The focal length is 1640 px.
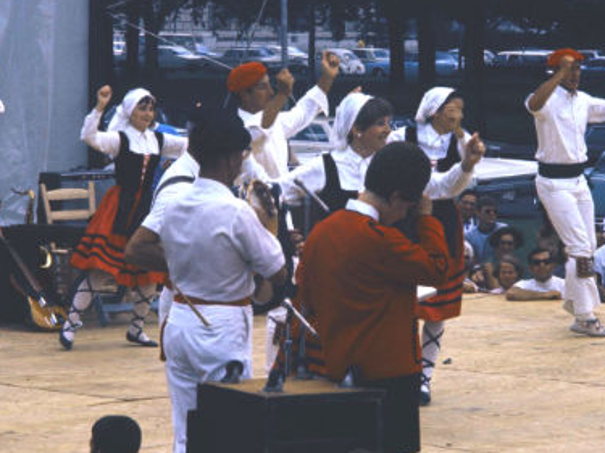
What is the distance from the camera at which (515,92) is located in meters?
55.2

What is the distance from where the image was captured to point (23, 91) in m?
14.3

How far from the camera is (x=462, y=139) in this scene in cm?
919

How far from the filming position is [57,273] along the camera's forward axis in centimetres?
1269

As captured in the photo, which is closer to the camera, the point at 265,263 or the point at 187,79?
the point at 265,263

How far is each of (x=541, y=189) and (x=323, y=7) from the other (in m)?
32.8

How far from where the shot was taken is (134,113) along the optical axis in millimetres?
11413

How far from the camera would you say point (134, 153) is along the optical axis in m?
11.5

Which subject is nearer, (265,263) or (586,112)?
(265,263)

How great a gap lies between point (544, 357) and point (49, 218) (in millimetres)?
4482

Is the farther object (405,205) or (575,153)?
(575,153)

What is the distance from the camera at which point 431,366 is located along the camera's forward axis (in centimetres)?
939

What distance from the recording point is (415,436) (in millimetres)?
6114

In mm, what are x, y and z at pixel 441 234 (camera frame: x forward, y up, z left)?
(6009, -29, -507)

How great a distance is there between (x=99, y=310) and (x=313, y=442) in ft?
23.9

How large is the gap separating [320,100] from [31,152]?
4782 mm

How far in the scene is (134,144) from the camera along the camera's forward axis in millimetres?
11525

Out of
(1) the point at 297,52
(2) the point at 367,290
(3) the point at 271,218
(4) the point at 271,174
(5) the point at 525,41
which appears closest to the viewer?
(2) the point at 367,290

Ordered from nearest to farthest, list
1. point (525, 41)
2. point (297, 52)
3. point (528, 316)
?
point (528, 316)
point (297, 52)
point (525, 41)

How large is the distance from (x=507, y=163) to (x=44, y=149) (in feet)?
32.3

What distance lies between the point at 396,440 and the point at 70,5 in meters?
9.25

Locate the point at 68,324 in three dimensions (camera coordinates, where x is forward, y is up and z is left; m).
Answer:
(11.54, -0.69, 1.64)

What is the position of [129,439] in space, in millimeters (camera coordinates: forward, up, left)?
(5731, -742, 602)
